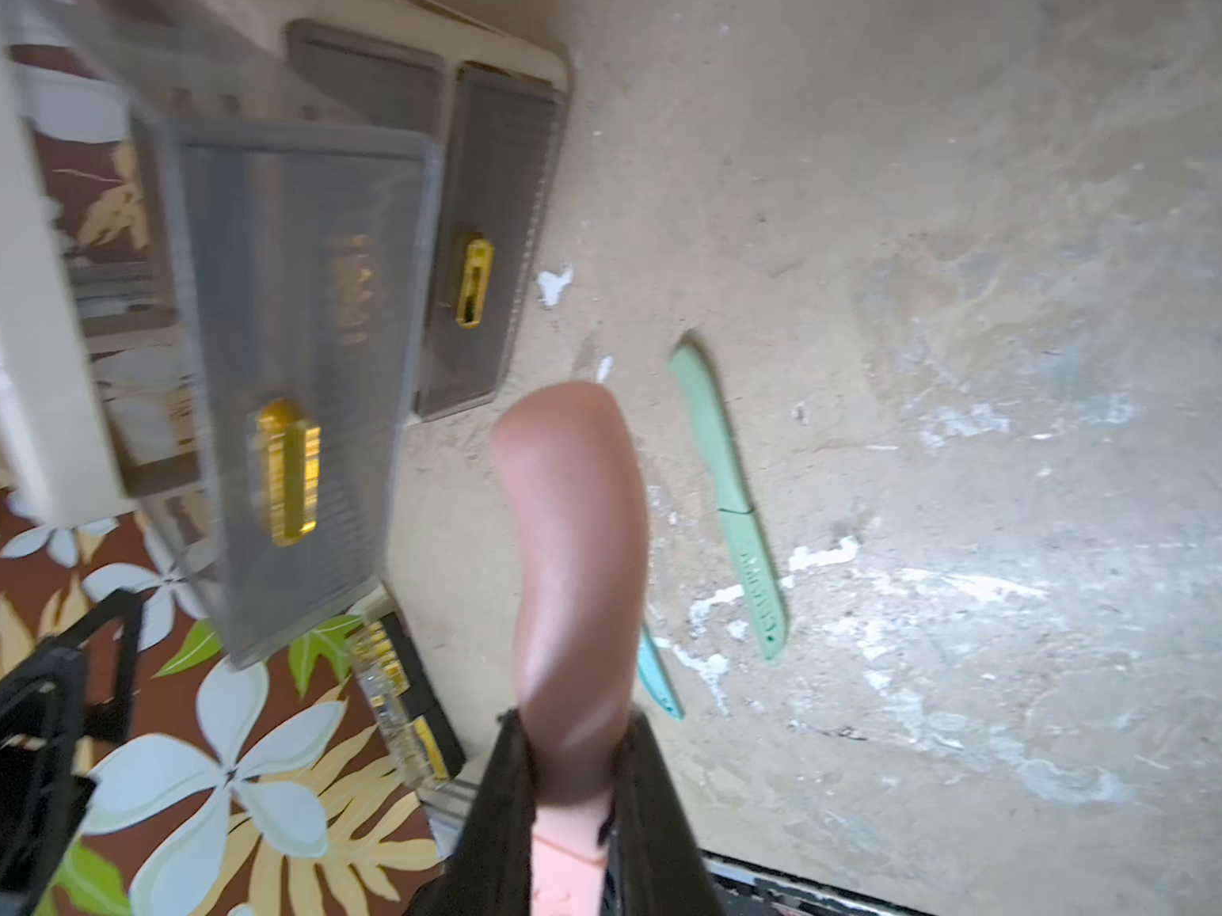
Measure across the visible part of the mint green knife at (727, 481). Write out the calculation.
True size ≈ 16.7 cm
Opposite edges: (682, 341), (781, 650)
Size in the image = √((781 − 682)² + (650 − 341)²) = 324 px
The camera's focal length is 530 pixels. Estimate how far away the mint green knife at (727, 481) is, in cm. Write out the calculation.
Depth = focal length × true size ÷ size in the image = 530 × 16.7 ÷ 324 = 27.3 cm
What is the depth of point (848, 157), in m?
0.216
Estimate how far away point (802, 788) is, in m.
0.312
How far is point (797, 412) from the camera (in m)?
0.256
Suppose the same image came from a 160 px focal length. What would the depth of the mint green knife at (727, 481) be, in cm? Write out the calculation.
Depth = focal length × true size ÷ size in the image = 160 × 16.7 ÷ 324 = 8.2 cm
